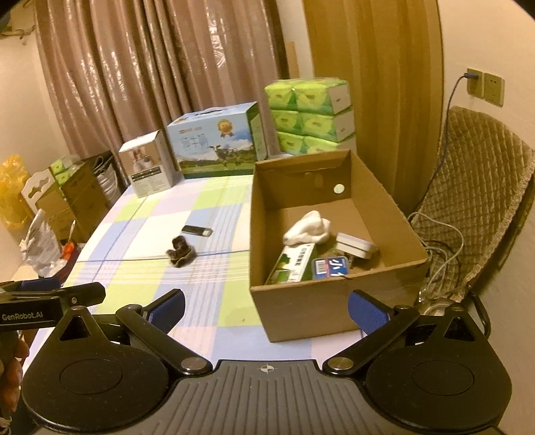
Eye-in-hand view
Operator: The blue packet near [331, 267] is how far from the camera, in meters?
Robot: 0.357 m
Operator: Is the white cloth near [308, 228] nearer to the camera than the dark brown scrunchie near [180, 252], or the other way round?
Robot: the white cloth
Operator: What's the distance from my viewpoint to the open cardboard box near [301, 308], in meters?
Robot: 0.282 m
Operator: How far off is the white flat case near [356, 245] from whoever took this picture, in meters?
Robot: 0.385 m
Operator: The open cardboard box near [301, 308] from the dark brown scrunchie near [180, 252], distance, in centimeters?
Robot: 31.1 cm
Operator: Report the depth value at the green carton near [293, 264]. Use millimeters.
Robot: 387 mm
